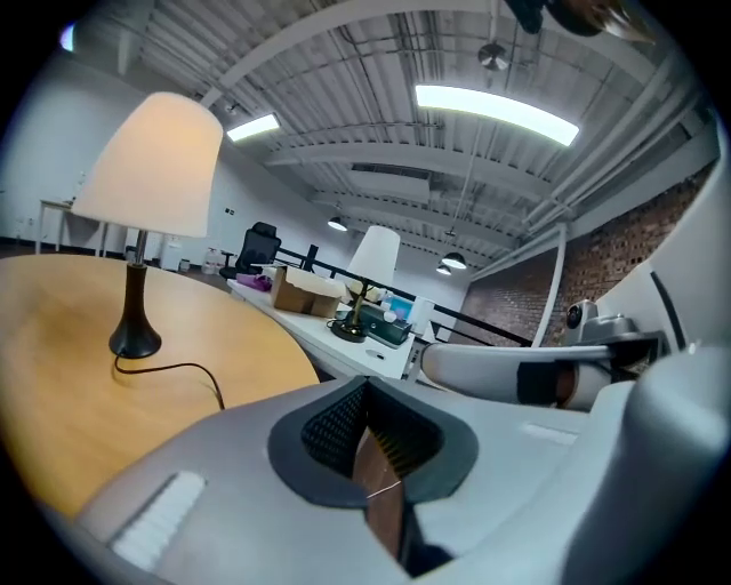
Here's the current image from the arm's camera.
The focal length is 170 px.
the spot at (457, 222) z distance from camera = 3.4 m
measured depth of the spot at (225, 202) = 2.7 m
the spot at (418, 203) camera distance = 3.5 m
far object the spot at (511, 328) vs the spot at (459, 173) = the spot at (511, 328)
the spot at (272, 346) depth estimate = 0.4 m
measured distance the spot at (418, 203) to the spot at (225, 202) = 4.1 m
